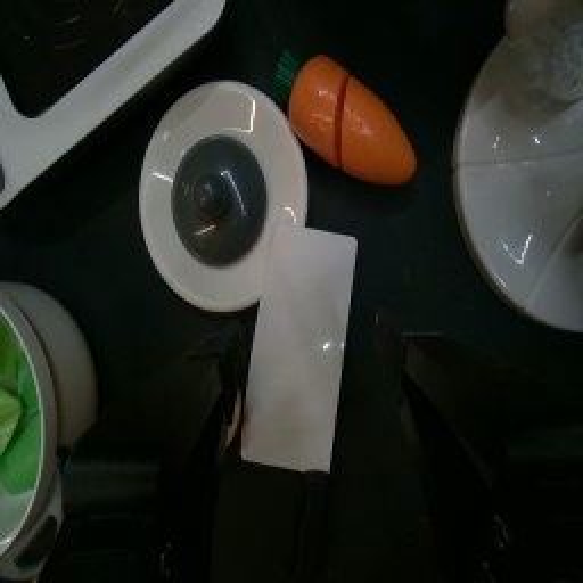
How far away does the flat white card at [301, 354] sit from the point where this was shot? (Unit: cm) 21 cm
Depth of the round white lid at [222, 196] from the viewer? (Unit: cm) 20 cm
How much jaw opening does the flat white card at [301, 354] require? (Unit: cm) 5 cm
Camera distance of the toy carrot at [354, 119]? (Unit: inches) 7 in
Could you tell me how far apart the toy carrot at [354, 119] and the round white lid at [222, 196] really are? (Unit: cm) 8 cm
